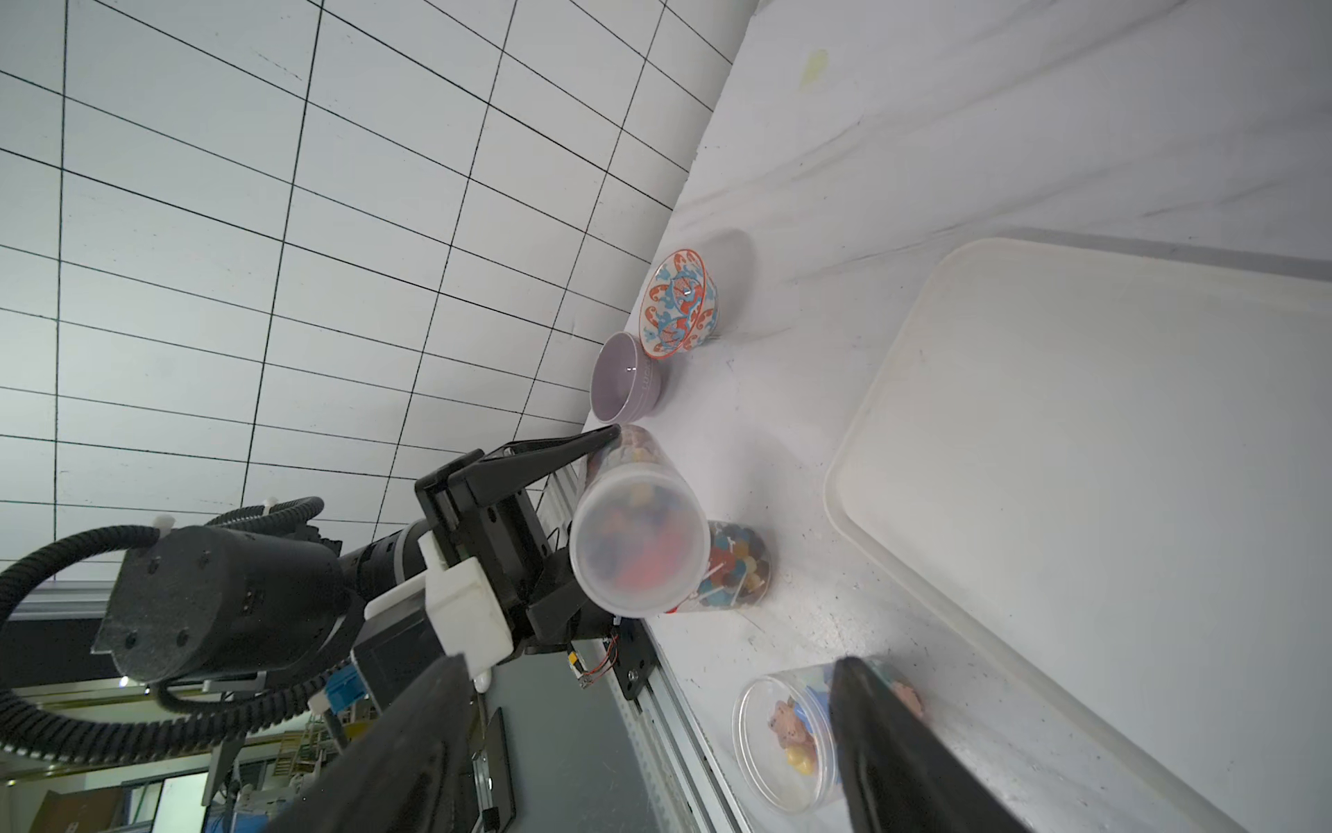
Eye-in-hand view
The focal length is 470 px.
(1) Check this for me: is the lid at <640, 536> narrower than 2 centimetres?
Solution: nope
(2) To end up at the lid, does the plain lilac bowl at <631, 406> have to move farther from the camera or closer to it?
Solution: closer
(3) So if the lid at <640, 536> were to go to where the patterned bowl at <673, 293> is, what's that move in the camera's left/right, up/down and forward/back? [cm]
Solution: right 3.5 / up 18.7 / forward 40.5
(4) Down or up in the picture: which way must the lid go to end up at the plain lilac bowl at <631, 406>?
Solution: up
